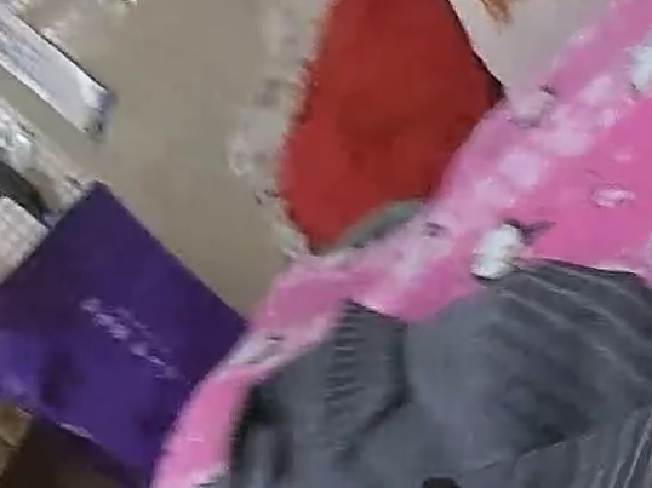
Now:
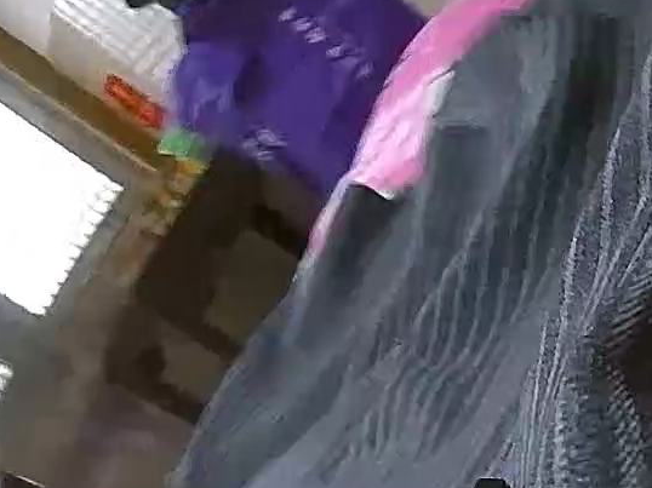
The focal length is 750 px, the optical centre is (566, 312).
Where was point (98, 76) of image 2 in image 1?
out of view
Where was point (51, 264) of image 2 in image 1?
out of view
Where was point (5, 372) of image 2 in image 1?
out of view
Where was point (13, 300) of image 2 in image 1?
out of view
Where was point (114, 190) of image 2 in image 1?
out of view
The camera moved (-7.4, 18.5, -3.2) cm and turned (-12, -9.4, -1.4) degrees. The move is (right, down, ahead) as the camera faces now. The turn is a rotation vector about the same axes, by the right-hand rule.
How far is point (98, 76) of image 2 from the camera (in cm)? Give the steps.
Match in image 1: out of view, so can't triangulate
Depth ≈ 230.3 cm
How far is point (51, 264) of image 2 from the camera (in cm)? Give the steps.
Match in image 1: out of view, so can't triangulate
Depth ≈ 224.4 cm
